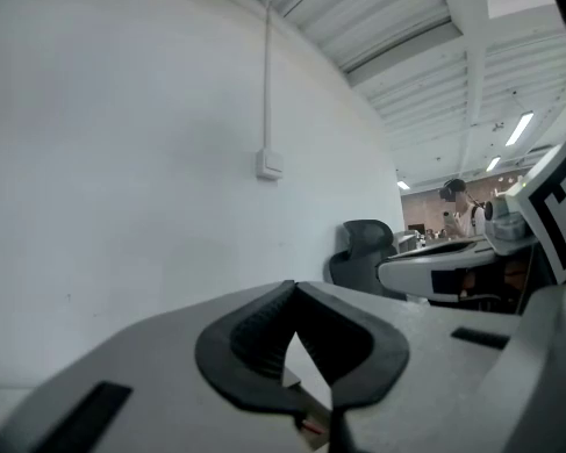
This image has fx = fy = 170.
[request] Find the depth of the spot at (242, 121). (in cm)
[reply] 52.0 cm
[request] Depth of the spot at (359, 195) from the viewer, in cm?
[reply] 107.5 cm
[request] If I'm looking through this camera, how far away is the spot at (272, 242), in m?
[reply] 0.576 m
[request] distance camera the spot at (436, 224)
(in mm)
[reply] 5083 mm
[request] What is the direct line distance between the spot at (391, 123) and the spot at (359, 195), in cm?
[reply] 224.6 cm
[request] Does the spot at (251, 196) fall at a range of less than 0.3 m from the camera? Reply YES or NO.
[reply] NO
